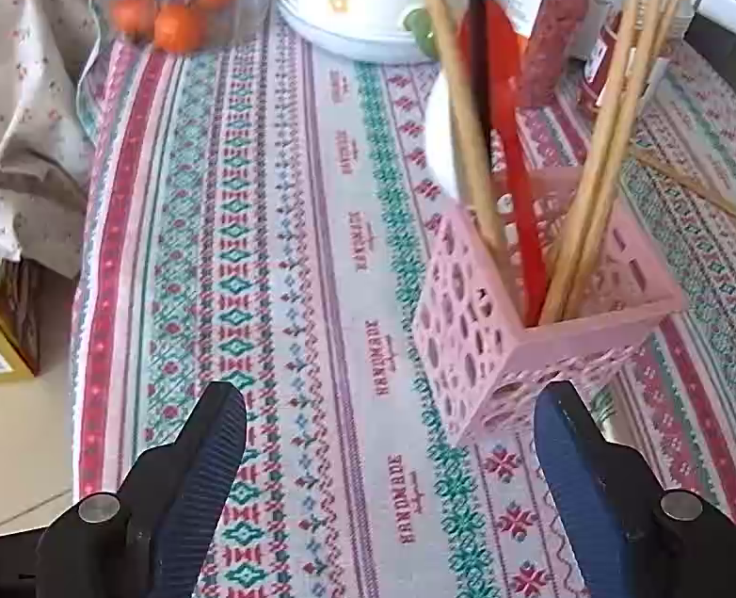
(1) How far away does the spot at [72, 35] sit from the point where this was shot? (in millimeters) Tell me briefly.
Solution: In this image, the depth of the spot at [72, 35] is roughly 437 millimeters.
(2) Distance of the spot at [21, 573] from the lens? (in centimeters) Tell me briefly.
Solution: From the lens, the spot at [21, 573] is about 6.8 centimeters away.
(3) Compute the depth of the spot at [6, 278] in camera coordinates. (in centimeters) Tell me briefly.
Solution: The camera is separated from the spot at [6, 278] by 48.6 centimeters.
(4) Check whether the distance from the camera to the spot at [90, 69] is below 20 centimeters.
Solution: no
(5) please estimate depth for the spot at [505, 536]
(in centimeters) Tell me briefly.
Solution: The camera is separated from the spot at [505, 536] by 23.4 centimeters.
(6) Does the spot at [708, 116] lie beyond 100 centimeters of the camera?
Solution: no
